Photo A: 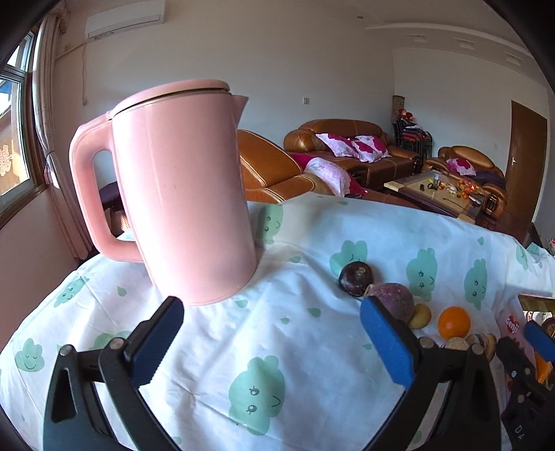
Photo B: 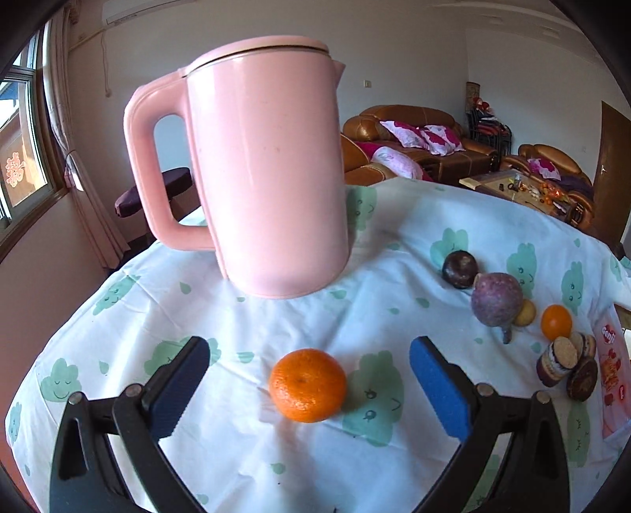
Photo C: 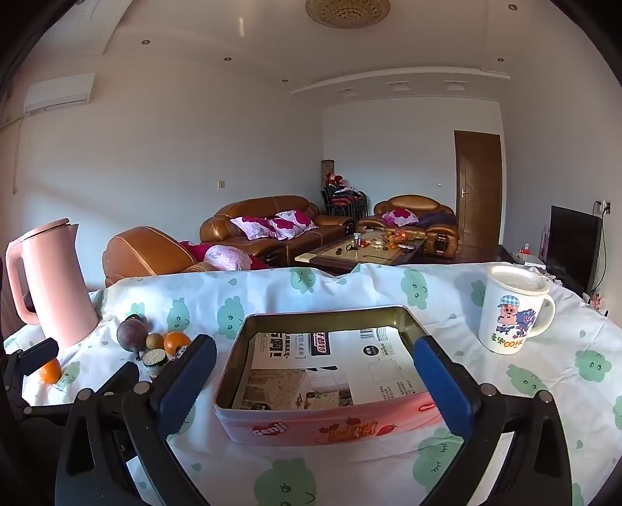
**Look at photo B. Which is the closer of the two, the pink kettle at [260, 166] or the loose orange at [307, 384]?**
the loose orange

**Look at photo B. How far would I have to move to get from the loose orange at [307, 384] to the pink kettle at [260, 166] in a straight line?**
14.1 centimeters

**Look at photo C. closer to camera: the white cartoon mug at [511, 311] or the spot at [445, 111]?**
the white cartoon mug at [511, 311]

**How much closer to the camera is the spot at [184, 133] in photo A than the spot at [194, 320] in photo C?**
19.5 centimeters

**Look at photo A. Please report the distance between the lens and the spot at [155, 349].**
7.0 centimeters

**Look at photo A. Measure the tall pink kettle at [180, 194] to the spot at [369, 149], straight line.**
274.8 centimeters

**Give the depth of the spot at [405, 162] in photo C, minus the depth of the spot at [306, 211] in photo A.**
358.3 centimeters

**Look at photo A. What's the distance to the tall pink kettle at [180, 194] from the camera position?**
16.1 centimeters

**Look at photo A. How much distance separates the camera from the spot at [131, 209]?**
17.0 centimeters

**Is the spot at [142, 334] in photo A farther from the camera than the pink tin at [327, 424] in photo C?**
no

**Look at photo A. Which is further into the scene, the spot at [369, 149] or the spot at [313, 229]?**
the spot at [369, 149]

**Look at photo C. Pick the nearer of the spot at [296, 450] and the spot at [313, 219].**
the spot at [296, 450]

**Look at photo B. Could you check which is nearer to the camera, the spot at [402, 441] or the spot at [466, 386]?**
the spot at [466, 386]

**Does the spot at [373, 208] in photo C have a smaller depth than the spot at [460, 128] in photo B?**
no

